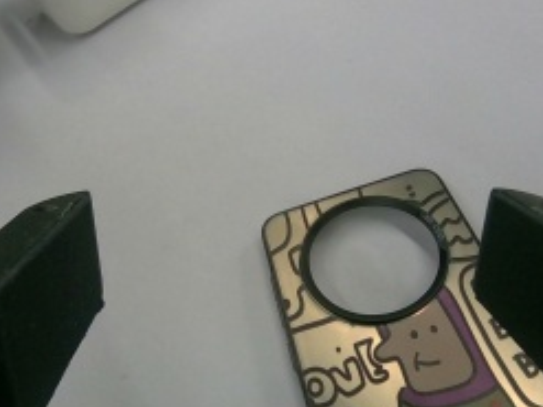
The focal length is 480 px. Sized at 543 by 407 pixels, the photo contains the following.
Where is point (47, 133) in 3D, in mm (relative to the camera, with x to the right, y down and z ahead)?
(-142, -44, 298)

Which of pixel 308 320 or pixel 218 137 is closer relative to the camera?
pixel 308 320

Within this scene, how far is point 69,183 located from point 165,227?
75mm

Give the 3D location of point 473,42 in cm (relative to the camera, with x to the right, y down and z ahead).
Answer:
(10.7, -8.5, 26.0)

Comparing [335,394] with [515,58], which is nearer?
[335,394]

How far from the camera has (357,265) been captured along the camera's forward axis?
0.196 meters

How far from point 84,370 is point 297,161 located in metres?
0.135

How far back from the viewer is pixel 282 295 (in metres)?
0.182

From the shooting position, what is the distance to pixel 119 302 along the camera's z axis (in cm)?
21.1

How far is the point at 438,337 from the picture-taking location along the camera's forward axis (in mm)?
160

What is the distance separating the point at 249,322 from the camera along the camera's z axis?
0.191 metres

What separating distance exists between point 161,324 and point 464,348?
0.118 meters

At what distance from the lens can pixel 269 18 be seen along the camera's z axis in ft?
1.036

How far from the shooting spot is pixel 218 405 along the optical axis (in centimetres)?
17.4

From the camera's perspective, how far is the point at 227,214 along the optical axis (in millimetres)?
227

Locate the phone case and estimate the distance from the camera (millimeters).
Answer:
(403, 381), 154 millimeters

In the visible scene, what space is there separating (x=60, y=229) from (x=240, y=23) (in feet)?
0.884

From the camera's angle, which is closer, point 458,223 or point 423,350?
point 423,350
